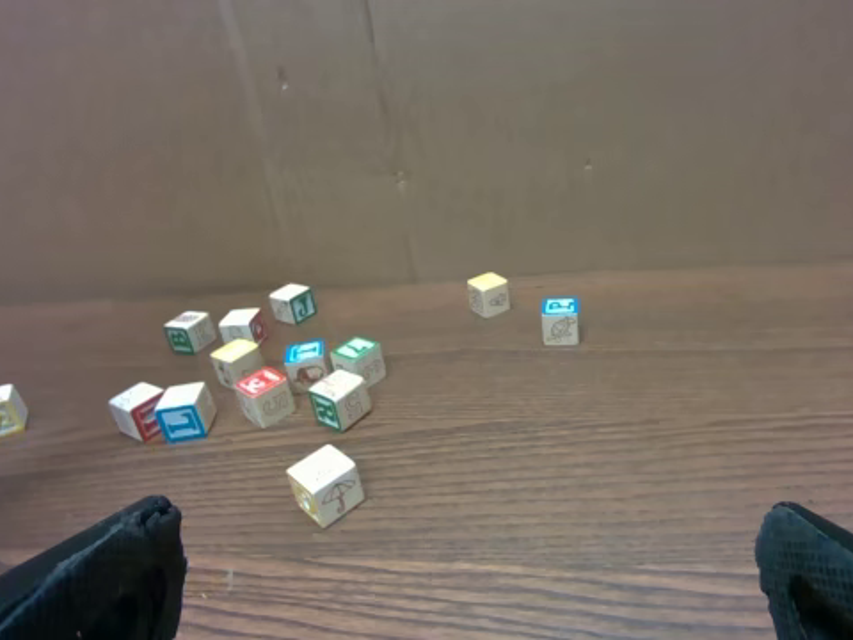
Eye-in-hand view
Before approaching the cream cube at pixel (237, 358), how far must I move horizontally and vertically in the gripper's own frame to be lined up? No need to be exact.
left: 8 in, then down: 6 in
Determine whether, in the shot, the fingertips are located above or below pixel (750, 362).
below
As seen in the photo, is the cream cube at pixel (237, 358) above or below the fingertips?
above
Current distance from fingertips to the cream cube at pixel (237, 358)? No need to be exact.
17 in
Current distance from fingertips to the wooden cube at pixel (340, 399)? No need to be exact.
13 in
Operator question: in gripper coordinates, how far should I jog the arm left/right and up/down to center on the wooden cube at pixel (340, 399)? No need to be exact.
left: 4 in, then down: 6 in
